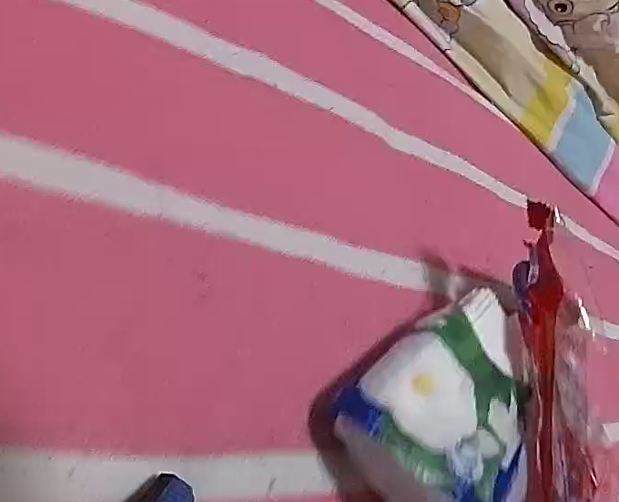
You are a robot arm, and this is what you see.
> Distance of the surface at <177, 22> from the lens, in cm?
~16.7 cm
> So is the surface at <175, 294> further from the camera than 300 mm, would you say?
nope
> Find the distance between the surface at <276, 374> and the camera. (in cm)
~13.8 cm
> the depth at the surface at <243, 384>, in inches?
~5.1 in
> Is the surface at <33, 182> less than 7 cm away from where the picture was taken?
nope
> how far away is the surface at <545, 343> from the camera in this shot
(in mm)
~161 mm
